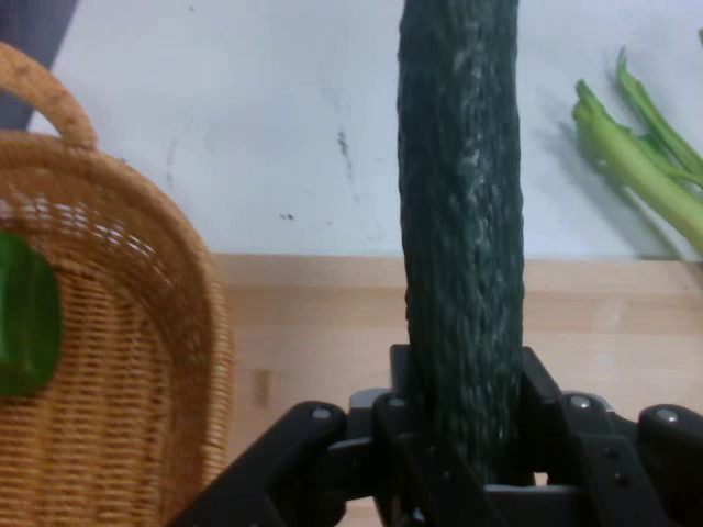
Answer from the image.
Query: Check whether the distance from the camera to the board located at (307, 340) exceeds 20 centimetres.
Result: Yes
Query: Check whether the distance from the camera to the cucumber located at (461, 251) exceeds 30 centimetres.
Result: No
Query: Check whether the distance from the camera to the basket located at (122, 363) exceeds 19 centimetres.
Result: Yes
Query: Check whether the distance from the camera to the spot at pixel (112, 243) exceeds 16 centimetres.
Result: Yes
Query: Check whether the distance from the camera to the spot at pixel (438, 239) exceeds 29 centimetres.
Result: No
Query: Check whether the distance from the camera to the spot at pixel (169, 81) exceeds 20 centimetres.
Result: Yes
